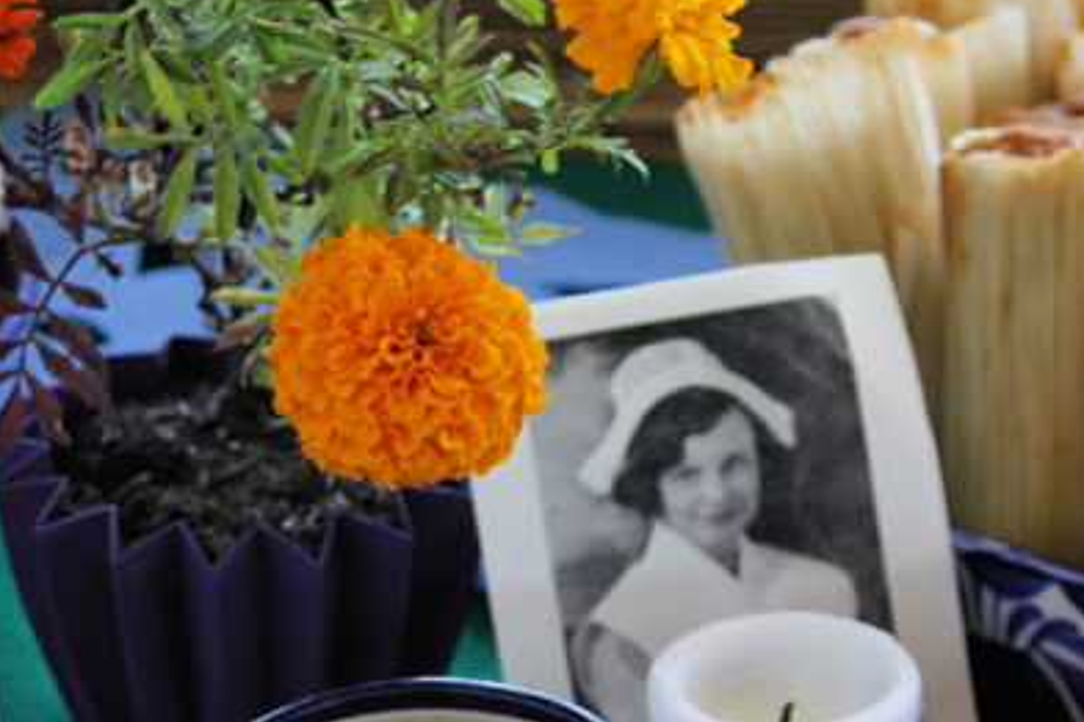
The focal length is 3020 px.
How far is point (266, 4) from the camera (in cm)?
68.2
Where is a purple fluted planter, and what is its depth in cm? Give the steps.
Location: (222, 618)
Endpoints: (29, 623), (471, 596)
Span in the image = √((471 − 29)² + (623 − 596)²) = 443 px
Physical span ≈ 11.0 cm
Depth = focal length × physical span / span in the image = 3020 × 11.0 / 443 = 75.0 cm
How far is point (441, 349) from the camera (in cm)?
64.7
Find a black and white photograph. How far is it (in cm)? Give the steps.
Location: (725, 485)
Endpoints: (482, 513), (930, 463)
Span in the image = √((930 − 482)² + (513 − 463)²) = 451 px
Physical span ≈ 11.7 cm
Depth = focal length × physical span / span in the image = 3020 × 11.7 / 451 = 78.3 cm
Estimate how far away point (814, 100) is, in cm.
81.6
